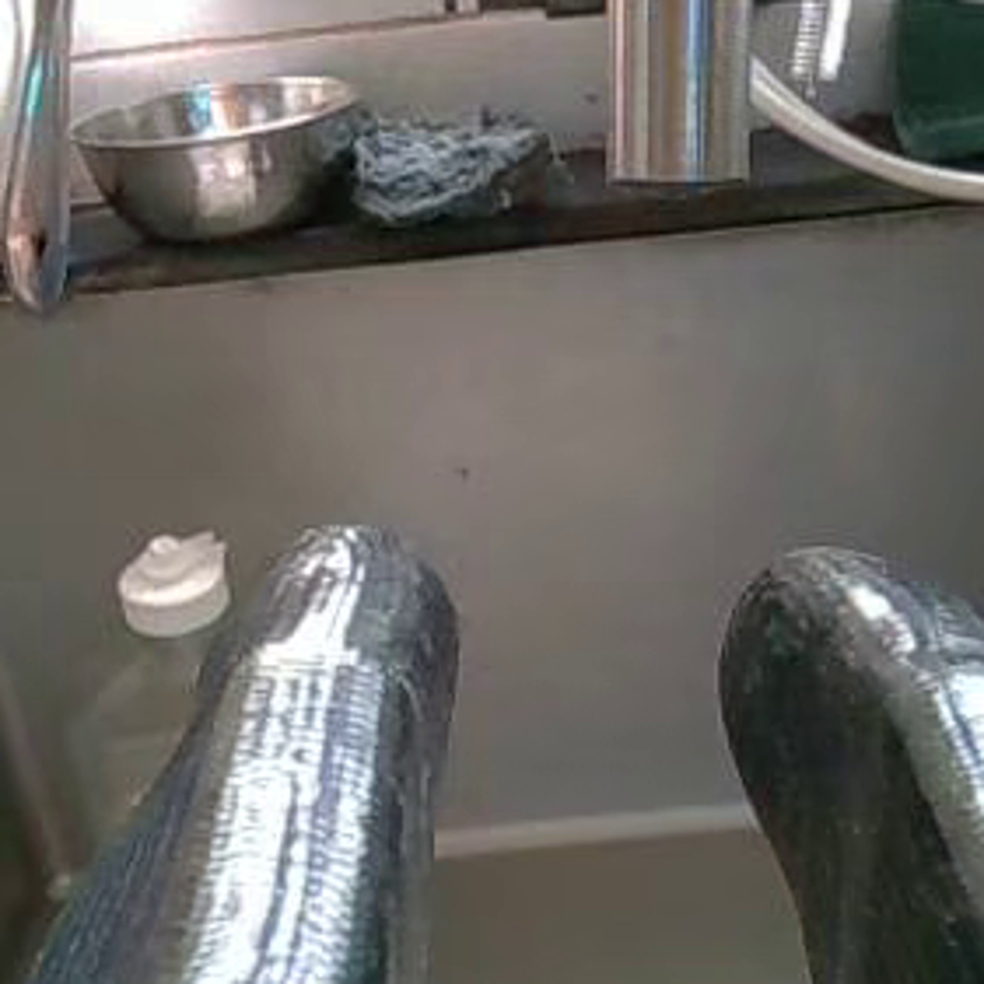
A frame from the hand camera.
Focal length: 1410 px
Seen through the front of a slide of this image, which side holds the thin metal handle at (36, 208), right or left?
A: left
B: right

A: left

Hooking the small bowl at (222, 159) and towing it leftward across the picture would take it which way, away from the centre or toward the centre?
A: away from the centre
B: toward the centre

A: away from the centre

